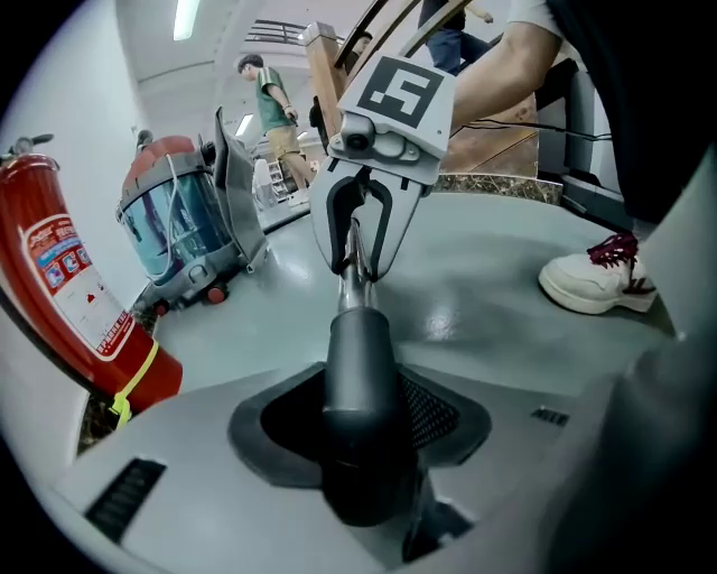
Where along the depth axis is the point at (471, 303), counting from the camera?
[A] 1473 millimetres [B] 400 millimetres [C] 209 millimetres [D] 768 millimetres
C
Checking: how far is the point at (353, 138) from my camera right now?
[A] 112 millimetres [B] 60 millimetres
A
Is the distance from the camera to the point at (394, 377) smaller than the distance from the camera to the point at (449, 333)?
[A] Yes [B] No
A
